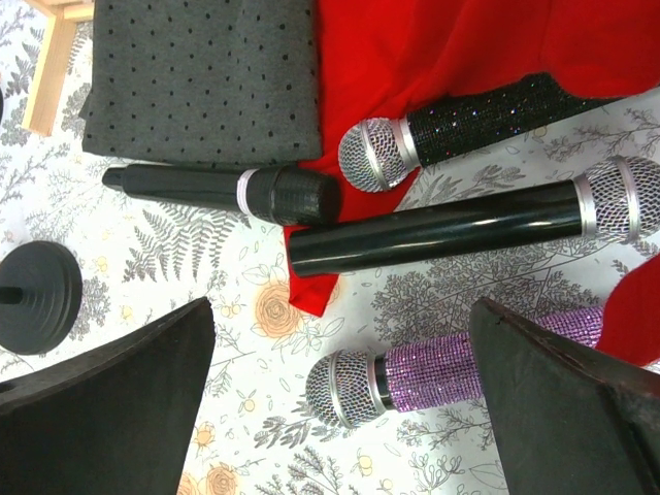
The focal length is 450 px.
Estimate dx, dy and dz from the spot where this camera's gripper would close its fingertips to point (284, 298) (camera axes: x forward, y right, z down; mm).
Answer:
(202, -40, 20)

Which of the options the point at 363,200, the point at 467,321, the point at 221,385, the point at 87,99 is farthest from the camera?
the point at 87,99

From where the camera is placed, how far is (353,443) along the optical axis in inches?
12.28

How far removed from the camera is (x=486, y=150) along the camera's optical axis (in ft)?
1.027

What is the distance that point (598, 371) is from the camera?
8.1 cm

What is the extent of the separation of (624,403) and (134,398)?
3.57 inches

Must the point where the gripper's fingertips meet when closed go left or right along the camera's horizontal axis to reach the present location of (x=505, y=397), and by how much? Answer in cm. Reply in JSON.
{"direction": "right", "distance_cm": 4.2}

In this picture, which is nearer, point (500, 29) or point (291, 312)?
point (500, 29)

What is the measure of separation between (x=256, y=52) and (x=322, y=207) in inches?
5.30

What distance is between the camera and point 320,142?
0.344 m

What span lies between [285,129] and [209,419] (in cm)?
23.6

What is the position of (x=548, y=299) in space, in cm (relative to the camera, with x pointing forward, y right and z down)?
(28.2, 14.1, 3.4)

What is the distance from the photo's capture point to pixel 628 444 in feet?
0.210

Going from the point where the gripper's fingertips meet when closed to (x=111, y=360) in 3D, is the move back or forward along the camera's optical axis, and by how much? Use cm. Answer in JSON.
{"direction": "back", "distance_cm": 5.7}

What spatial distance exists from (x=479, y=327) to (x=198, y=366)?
0.086 metres

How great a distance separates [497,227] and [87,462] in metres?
0.241

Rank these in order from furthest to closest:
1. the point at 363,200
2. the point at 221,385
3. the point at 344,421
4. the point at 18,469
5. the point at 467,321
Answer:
the point at 221,385 → the point at 363,200 → the point at 467,321 → the point at 344,421 → the point at 18,469

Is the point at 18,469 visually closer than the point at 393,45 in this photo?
Yes

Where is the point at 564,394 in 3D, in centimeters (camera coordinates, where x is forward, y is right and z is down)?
(8.4, 4.5, 2.8)

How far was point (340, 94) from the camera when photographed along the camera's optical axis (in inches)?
13.60

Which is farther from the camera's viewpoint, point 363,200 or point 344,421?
point 363,200

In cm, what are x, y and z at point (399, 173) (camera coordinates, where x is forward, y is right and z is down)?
(29.9, 4.7, -4.9)

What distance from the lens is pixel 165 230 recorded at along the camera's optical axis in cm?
40.7

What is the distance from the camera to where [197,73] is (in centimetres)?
39.8

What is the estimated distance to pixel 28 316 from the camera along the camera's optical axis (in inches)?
16.86

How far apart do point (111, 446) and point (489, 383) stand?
98 mm

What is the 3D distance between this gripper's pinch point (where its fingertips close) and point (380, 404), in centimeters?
14.8
